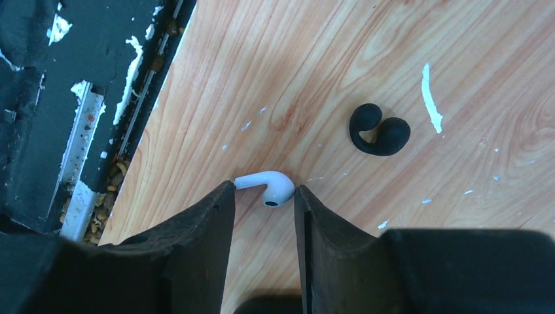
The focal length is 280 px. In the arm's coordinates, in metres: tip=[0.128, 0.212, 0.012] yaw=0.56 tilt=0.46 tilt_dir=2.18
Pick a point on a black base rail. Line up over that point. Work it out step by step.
Black base rail: at (57, 108)
Where the gripper would land: (263, 189)
Error right in the image ≈ -0.103 m
Error up in the image ≈ 0.043 m
Image right, in the arm's axes = (cos(yaw), sin(yaw)) = (cos(0.56), sin(0.56)) = (0.847, 0.531)
Image up, in the arm's axes = (-sin(yaw), cos(yaw)) = (-0.531, 0.847)
Move = error right × image right + error up × image up = -0.103 × (0.847, 0.531) + 0.043 × (-0.531, 0.847) = (-0.110, -0.018) m
Goal = tip + move = (0.128, 0.212) + (-0.110, -0.018) = (0.018, 0.194) m
Length of the move = √((-0.110)² + (-0.018)²) = 0.111 m
Already lined up (within 0.02 m)? 0.111 ≥ 0.02, so no
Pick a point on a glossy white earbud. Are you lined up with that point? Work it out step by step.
Glossy white earbud: at (273, 186)
Where the gripper would land: (263, 189)
Error right in the image ≈ 0.005 m
Error up in the image ≈ 0.003 m
Image right, in the arm's axes = (cos(yaw), sin(yaw)) = (cos(0.56), sin(0.56)) = (0.847, 0.531)
Image up, in the arm's axes = (-sin(yaw), cos(yaw)) = (-0.531, 0.847)
Move = error right × image right + error up × image up = 0.005 × (0.847, 0.531) + 0.003 × (-0.531, 0.847) = (0.003, 0.005) m
Goal = tip + move = (0.128, 0.212) + (0.003, 0.005) = (0.131, 0.217) m
Length of the move = √(0.003² + 0.005²) = 0.006 m
Lined up (within 0.02 m)? 0.006 < 0.02, so yes
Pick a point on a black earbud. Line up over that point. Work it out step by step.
Black earbud: at (379, 131)
Where the gripper would land: (263, 189)
Error right in the image ≈ 0.055 m
Error up in the image ≈ 0.034 m
Image right, in the arm's axes = (cos(yaw), sin(yaw)) = (cos(0.56), sin(0.56)) = (0.847, 0.531)
Image up, in the arm's axes = (-sin(yaw), cos(yaw)) = (-0.531, 0.847)
Move = error right × image right + error up × image up = 0.055 × (0.847, 0.531) + 0.034 × (-0.531, 0.847) = (0.029, 0.058) m
Goal = tip + move = (0.128, 0.212) + (0.029, 0.058) = (0.157, 0.270) m
Length of the move = √(0.029² + 0.058²) = 0.065 m
Already lined up (within 0.02 m)? 0.065 ≥ 0.02, so no
